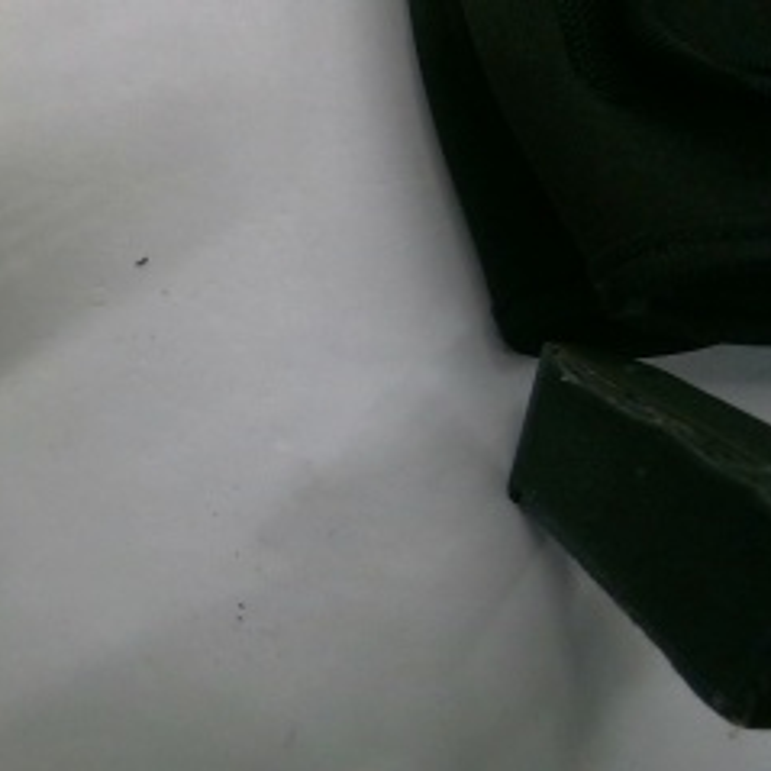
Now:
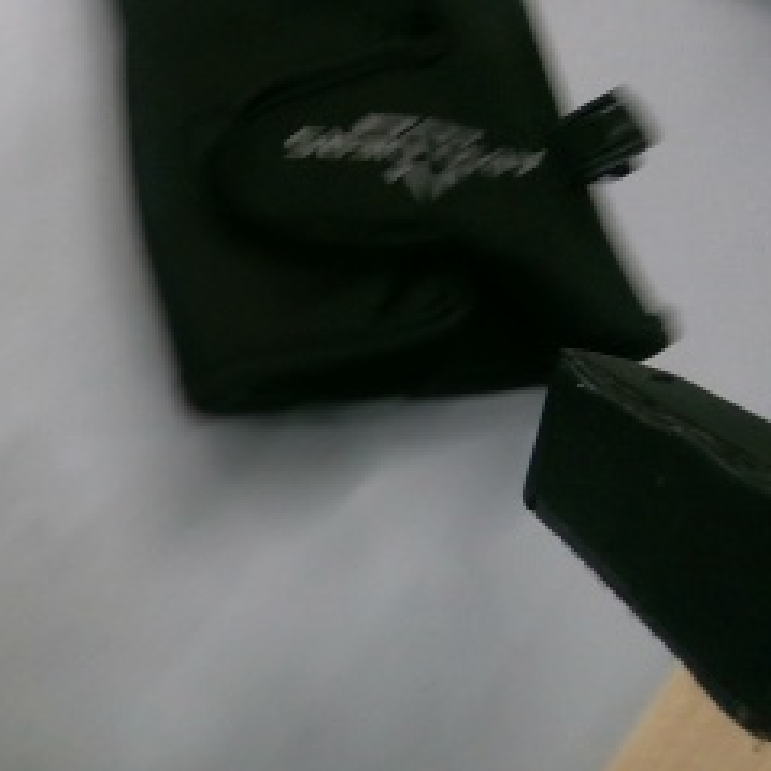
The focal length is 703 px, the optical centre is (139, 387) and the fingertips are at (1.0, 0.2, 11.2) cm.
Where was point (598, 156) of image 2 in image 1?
out of view
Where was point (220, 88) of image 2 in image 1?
out of view
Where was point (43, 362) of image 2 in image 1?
[309, 270]
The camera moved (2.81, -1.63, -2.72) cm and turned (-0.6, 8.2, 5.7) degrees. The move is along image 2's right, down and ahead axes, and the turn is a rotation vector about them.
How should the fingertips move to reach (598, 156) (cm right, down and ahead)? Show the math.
Same point in image 1: out of view, so can't triangulate
Depth: about 13.8 cm
Right of the camera = (x - centre x) * depth / focal length = (598 - 139) * 13.8 / 703 = 9.0 cm
Down from the camera = (y - centre y) * depth / focal length = (156 - 387) * 13.8 / 703 = -4.5 cm
Offset = (right, down, depth) - fingertips = (9.0, -4.5, 13.8) - (1.0, 0.2, 11.2) = (8.0, -4.7, 2.6) cm
If I closed now, would that point be between the fingertips? no
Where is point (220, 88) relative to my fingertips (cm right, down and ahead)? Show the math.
Same point in image 1: out of view, so can't triangulate
Depth: about 15.3 cm
Right of the camera = (x - centre x) * depth / focal length = (220 - 139) * 15.3 / 703 = 1.8 cm
Down from the camera = (y - centre y) * depth / focal length = (88 - 387) * 15.3 / 703 = -6.5 cm
Offset = (right, down, depth) - fingertips = (1.8, -6.5, 15.3) - (1.0, 0.2, 11.2) = (0.8, -6.7, 4.1) cm
If I closed now, would that point be between the fingertips? no
